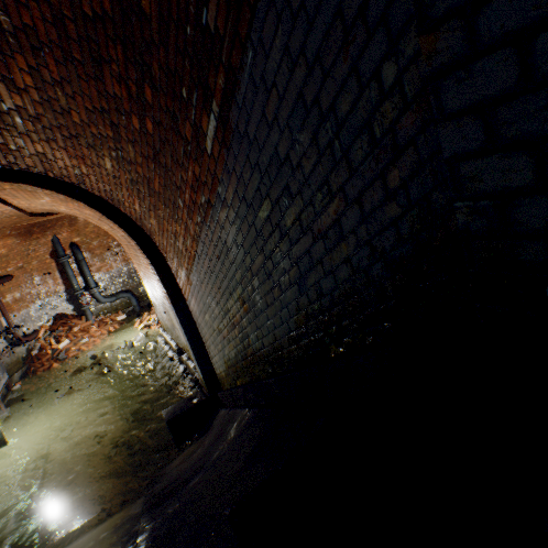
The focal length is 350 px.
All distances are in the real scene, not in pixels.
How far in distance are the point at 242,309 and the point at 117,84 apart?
2170 mm

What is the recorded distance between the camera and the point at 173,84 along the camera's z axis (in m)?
2.33

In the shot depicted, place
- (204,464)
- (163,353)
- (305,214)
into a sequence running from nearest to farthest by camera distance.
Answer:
(305,214), (204,464), (163,353)

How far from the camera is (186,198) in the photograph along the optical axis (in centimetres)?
324

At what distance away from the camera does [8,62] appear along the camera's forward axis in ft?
9.42

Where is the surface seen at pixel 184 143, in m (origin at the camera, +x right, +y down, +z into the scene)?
(-0.70, -1.02, 2.68)

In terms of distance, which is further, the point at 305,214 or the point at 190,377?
the point at 190,377

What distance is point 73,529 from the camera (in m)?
5.13

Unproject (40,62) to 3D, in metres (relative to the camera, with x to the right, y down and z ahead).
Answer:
(-1.97, -1.79, 2.84)

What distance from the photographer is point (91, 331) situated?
1227 centimetres

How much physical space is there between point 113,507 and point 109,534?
1.43m

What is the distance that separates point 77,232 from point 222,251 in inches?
463

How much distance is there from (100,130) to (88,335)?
1055cm

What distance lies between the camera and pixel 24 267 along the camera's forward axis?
1157 cm

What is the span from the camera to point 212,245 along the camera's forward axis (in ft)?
10.5

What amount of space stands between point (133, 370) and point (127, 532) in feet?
19.1

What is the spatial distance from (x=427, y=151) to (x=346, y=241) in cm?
58

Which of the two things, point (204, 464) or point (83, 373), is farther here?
point (83, 373)

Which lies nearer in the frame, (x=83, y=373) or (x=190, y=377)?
(x=190, y=377)

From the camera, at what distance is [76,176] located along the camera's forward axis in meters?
4.33

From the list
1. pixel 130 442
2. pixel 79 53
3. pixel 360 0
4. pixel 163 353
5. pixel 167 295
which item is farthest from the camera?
pixel 163 353

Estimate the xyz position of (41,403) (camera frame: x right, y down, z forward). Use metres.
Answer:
(-5.80, 3.19, 8.84)

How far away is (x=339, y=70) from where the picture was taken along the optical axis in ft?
4.00
